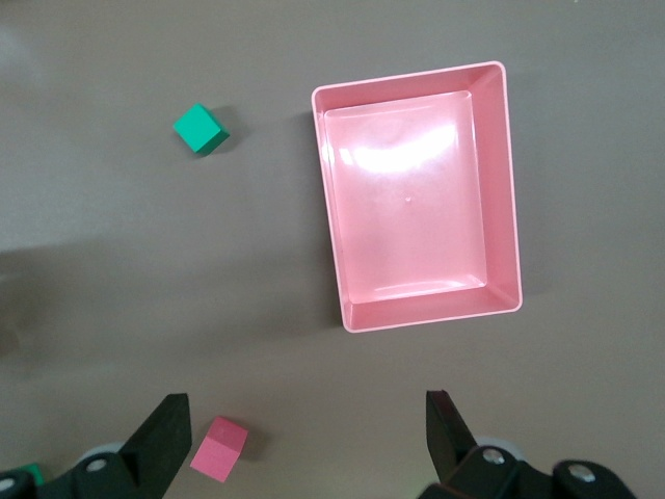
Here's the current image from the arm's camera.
Q: Can you tell how far the surface at 362,201 is from the camera? (Unit: mm)
A: 616 mm
Q: please estimate depth for the surface at 624,224
(Unit: mm)
A: 614 mm
Q: The surface at 480,128: less than 1000 mm from camera? (Y/N)
A: Y
Q: is the camera less than 300 mm away from the surface at 140,126
(Y/N)
A: N
Q: Find the depth of the surface at 382,194. (Unit: mm)
A: 614 mm
Q: Give me the range from the camera to the surface at 71,234. (Unit: mm)
A: 631 mm
Q: In this picture, how far from the camera is the surface at 22,124? (Unit: mm)
A: 604 mm
